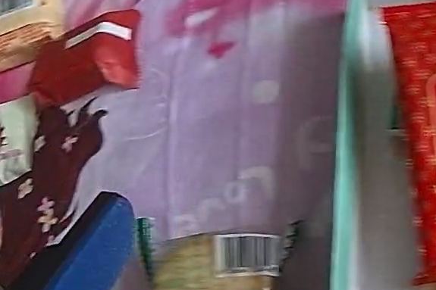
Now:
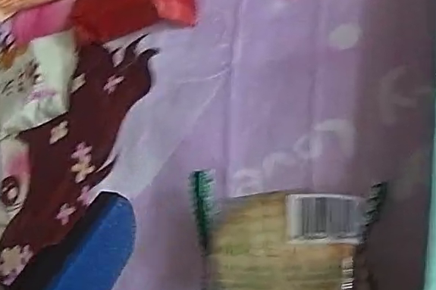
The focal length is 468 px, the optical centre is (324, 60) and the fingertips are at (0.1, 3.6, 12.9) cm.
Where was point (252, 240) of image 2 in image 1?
[187, 275]
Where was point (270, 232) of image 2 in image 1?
[201, 268]
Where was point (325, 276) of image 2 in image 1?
out of view
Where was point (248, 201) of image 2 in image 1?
[182, 242]
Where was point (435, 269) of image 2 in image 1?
out of view
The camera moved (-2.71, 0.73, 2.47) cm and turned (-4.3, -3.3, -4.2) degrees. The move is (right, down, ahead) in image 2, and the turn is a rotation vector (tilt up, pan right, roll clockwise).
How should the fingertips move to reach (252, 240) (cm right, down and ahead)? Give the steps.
In image 1: (187, 275)
Lens distortion: too large to triangulate
Depth by eye ≈ 15.8 cm
Right of the camera ≈ -2.6 cm
Down from the camera ≈ 6.5 cm
Offset = (right, down, depth) - fingertips = (-2.6, 6.5, 15.8) - (0.1, 3.6, 12.9) = (-2.7, 2.9, 2.9) cm
Is that point where the fingertips would close? no
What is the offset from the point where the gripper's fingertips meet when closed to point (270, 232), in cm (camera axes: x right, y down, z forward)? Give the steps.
In image 1: (201, 268)
Lens distortion: too large to triangulate
Depth by eye ≈ 15.9 cm
Right of the camera ≈ -1.9 cm
Down from the camera ≈ 6.2 cm
Offset = (right, down, depth) - fingertips = (-1.9, 6.2, 15.9) - (0.1, 3.6, 12.9) = (-2.0, 2.6, 3.0) cm
Is that point where the fingertips would close? no
